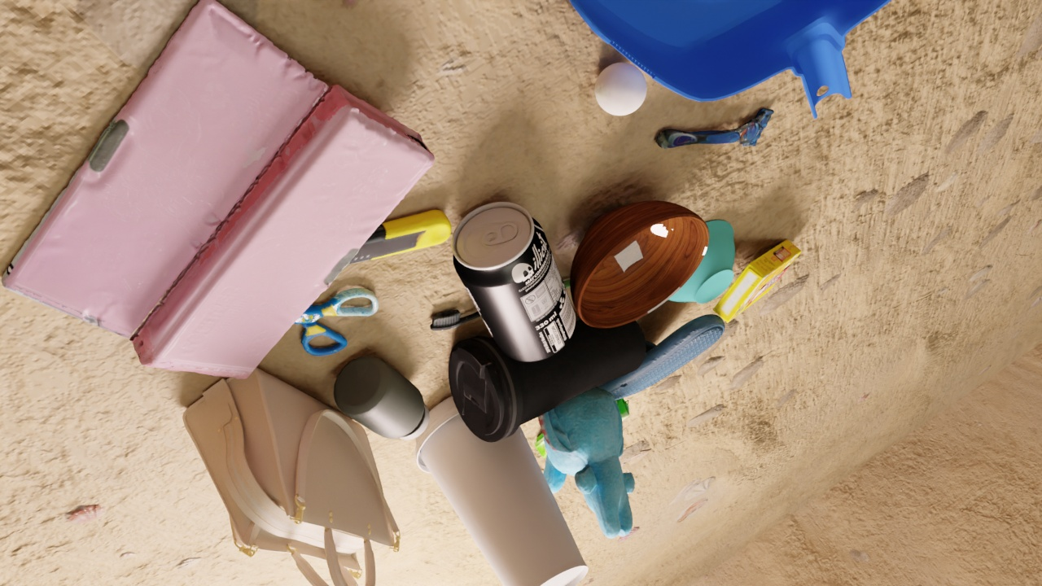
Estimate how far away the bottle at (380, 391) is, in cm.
71.8
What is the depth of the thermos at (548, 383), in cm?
79.4
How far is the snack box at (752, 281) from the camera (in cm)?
92.0
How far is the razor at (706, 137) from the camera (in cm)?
70.8
